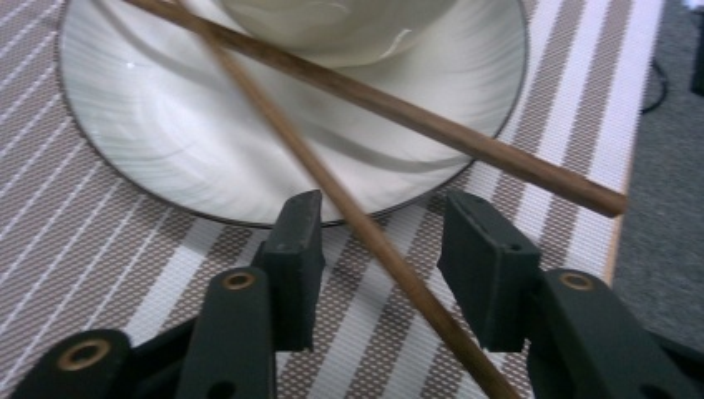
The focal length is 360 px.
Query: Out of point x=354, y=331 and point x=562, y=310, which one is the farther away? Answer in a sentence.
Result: Point x=354, y=331 is farther.
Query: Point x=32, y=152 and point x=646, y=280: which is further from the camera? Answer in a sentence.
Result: I'd go with point x=646, y=280.
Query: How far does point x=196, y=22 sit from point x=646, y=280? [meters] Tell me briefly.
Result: About 0.958m.
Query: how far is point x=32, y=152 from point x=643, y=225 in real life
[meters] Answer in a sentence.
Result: It comes to 1.026m.
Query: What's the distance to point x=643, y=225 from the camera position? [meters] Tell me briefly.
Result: Roughly 0.803m.
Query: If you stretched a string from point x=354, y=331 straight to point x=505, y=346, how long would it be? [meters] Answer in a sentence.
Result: The distance is about 0.062m.
